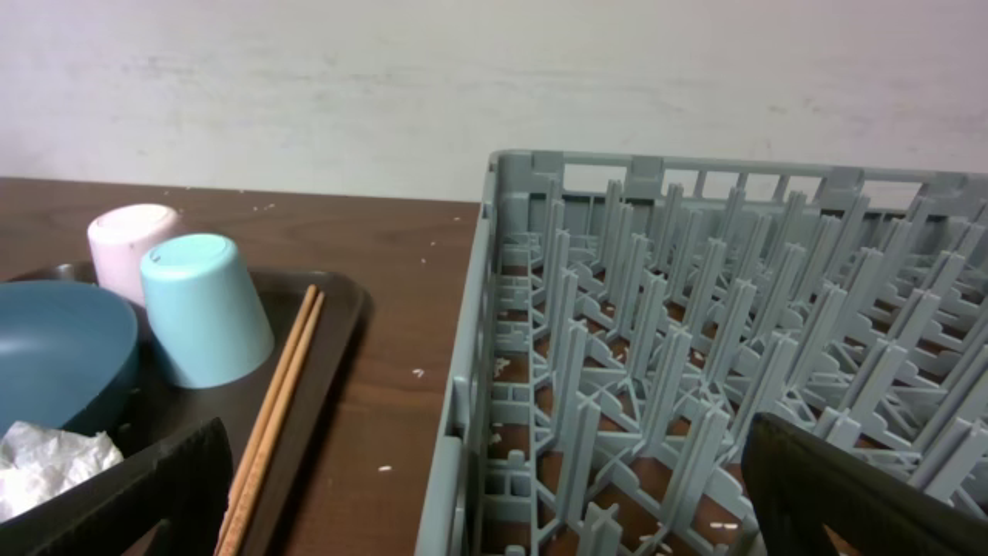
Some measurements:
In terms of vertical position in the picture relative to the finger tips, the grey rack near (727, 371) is further up.
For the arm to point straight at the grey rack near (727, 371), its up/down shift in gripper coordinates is 4.9 in down.
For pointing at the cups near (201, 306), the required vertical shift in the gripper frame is down.
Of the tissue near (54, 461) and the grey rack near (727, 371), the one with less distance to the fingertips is the tissue.
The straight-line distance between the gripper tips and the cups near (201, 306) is 10.8 in.
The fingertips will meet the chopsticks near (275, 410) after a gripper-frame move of 5.2 in to the left, 5.1 in down and 6.7 in forward.
